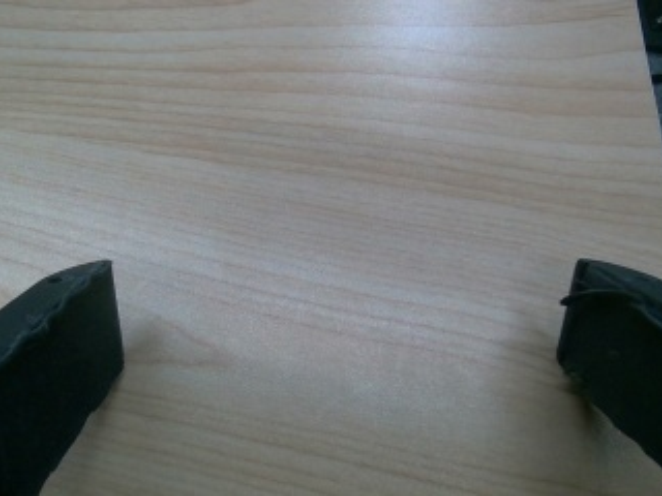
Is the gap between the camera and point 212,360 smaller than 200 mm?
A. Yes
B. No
A
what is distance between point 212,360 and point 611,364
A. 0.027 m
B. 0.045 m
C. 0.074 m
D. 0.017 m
C
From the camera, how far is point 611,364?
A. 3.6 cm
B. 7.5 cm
B
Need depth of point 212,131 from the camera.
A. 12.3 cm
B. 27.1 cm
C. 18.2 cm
A
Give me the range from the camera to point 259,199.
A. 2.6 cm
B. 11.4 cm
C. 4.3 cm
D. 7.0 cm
B
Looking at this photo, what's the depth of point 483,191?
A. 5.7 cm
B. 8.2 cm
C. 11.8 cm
C
